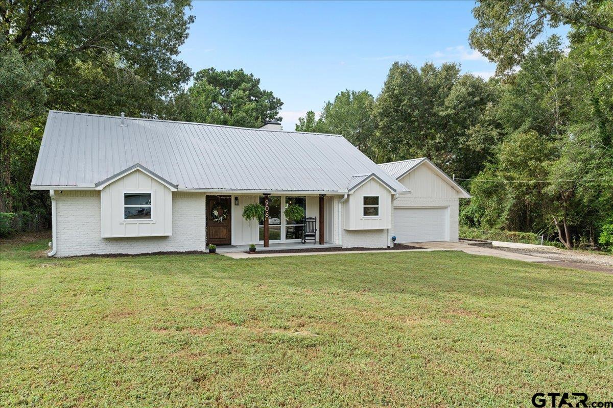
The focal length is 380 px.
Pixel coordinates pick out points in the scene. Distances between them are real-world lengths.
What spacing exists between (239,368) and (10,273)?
779 cm

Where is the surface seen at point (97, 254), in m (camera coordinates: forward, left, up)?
(11.92, 6.61, -1.61)

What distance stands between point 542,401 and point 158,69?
2169 centimetres

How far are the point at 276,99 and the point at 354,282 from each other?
37.1m

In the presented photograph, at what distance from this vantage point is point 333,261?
1129 cm

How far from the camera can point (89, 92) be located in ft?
61.0

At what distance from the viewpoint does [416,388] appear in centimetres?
354

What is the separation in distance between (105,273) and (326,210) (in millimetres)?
9470

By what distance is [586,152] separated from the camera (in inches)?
776

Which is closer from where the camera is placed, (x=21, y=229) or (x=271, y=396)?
(x=271, y=396)

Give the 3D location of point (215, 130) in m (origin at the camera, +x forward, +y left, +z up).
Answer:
(17.64, 4.28, 3.46)

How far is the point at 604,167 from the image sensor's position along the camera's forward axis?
754 inches

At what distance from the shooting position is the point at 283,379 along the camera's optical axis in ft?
12.2

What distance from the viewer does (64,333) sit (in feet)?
15.9

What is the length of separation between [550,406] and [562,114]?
1094 inches

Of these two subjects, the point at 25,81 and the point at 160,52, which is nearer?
the point at 25,81

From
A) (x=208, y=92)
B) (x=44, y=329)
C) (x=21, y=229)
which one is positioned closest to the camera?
(x=44, y=329)

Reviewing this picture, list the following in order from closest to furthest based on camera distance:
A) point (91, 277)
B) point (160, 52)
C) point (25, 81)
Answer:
point (91, 277) → point (25, 81) → point (160, 52)

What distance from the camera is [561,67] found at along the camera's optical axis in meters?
24.1

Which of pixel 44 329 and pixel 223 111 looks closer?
pixel 44 329

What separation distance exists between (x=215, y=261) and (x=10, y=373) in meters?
7.20

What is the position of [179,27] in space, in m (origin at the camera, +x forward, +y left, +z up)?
(20.64, 6.99, 9.71)

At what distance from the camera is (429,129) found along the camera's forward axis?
32.4 metres
